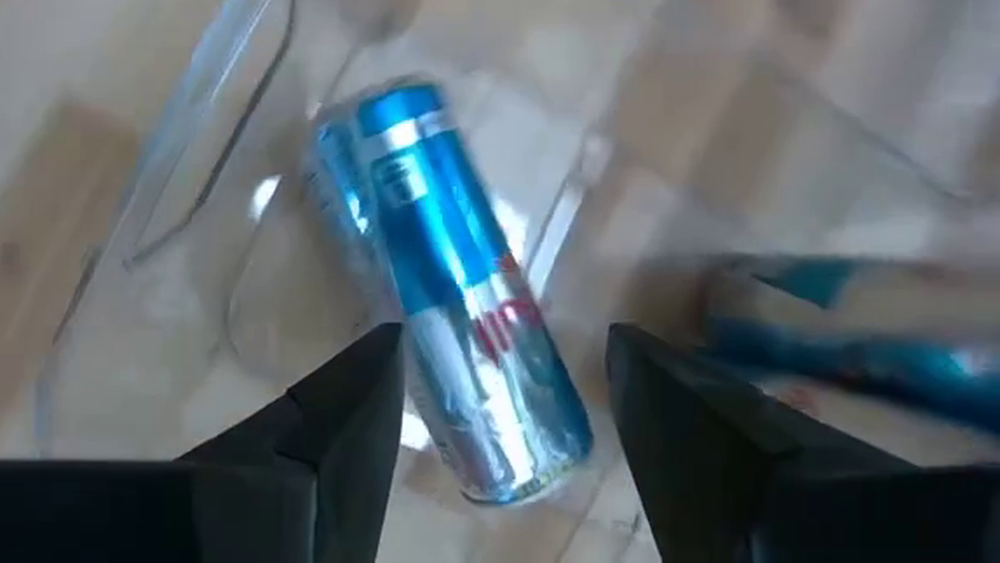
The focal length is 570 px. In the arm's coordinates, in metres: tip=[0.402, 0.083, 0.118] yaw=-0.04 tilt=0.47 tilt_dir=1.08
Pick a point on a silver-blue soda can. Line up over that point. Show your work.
Silver-blue soda can: at (495, 394)
Where the gripper would land: (443, 327)
Gap right in the image: about 0.017 m
Gap up in the image: about -0.020 m
Image right, in the arm's axes = (cos(yaw), sin(yaw)) = (cos(-0.04), sin(-0.04)) = (0.999, -0.040)
Image up, in the arm's axes = (-sin(yaw), cos(yaw)) = (0.040, 0.999)
Move = gap right * image right + gap up * image up = 0.017 * (0.999, -0.040) + (-0.020) * (0.040, 0.999) = (0.016, -0.021) m
Goal = tip + move = (0.402, 0.083) + (0.016, -0.021) = (0.418, 0.062) m
Distance to move = sqrt(0.016^2 + (-0.021)^2) = 0.026 m
Lined up before moving (within 0.02 m)? 0.026 >= 0.02, so no
